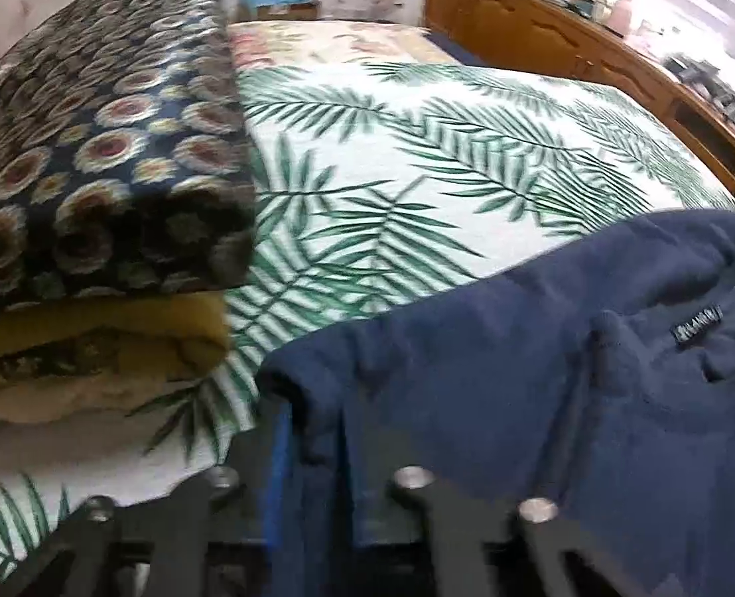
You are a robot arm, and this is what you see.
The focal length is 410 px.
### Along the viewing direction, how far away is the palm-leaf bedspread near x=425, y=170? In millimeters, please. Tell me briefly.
The palm-leaf bedspread near x=425, y=170 has a depth from the camera of 215 millimetres.

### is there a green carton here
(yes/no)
no

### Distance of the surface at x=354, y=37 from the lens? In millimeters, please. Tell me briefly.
From the viewpoint of this photo, the surface at x=354, y=37 is 1122 millimetres away.

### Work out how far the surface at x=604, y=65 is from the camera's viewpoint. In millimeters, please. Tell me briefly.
From where the picture was taken, the surface at x=604, y=65 is about 1145 millimetres away.

